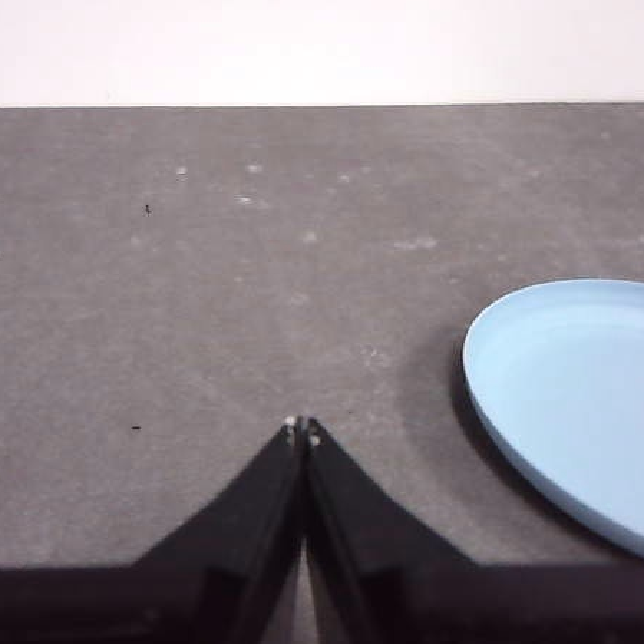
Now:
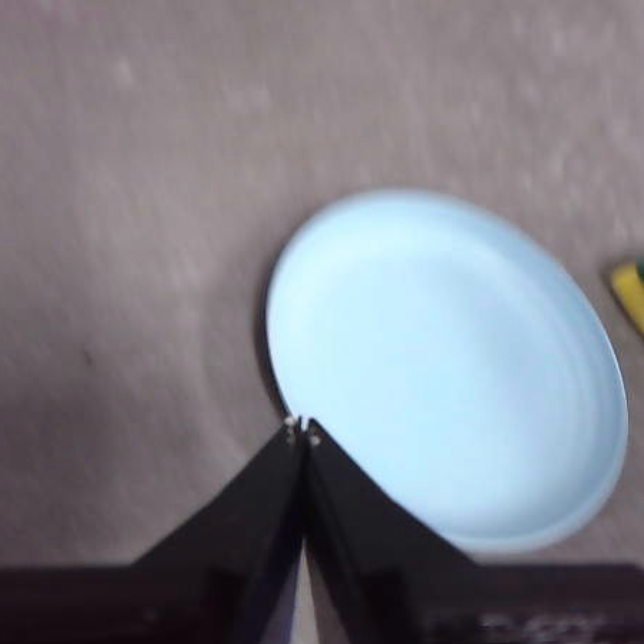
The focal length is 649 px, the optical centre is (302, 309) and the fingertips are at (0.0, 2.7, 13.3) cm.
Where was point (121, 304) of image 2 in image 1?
[321, 384]
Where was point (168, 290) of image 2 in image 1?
[364, 373]
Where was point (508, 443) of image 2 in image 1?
out of view
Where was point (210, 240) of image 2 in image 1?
[398, 337]
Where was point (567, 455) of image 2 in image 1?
out of view
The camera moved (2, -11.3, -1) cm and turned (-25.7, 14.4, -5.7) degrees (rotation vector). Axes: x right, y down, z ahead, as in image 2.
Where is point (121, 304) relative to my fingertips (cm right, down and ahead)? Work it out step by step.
In image 1: (321, 384)
Lens distortion: small
Corrected for the turn = (321, 384) rotated by (25.7, -14.4, 5.7) degrees = (157, 74)
Shift in y = 74 - 304 = -230 px
Pixels from centre = 74 - 309 = -235 px
Depth = (focal length * move down - pixels from centre * move ahead) / shift = (649 * (-11.3) - (-235) * (-1)) / (-230) = (-7333.7 - 235) / (-230) = -7568.7 / (-230) = 32.9 cm
Right of the camera = (x - centre x) * depth / focal length = (121 - 302) * 32.9 / 649 = -9.2 cm
Down from the camera = (y - centre y) * depth / focal length = (304 - 309) * 32.9 / 649 = -0.3 cm
Offset = (right, down, depth) - fingertips = (-9.2, -0.3, 32.9) - (0.0, 2.7, 13.3) = (-9.2, -3.0, 19.6) cm
Between the fingers? no
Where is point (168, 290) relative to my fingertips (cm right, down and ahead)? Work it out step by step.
In image 1: (364, 373)
Lens distortion: small
Corrected for the turn = (364, 373) rotated by (25.7, -14.4, 5.7) degrees = (204, 68)
Shift in y = 68 - 290 = -222 px
Pixels from centre = 68 - 309 = -241 px
Depth = (focal length * move down - pixels from centre * move ahead) / shift = (649 * (-11.3) - (-241) * (-1)) / (-222) = (-7333.7 - 241) / (-222) = -7574.7 / (-222) = 34.1 cm
Right of the camera = (x - centre x) * depth / focal length = (168 - 302) * 34.1 / 649 = -7.0 cm
Down from the camera = (y - centre y) * depth / focal length = (290 - 309) * 34.1 / 649 = -1.0 cm
Offset = (right, down, depth) - fingertips = (-7.0, -1.0, 34.1) - (0.0, 2.7, 13.3) = (-7.0, -3.7, 20.8) cm
Between the fingers? no
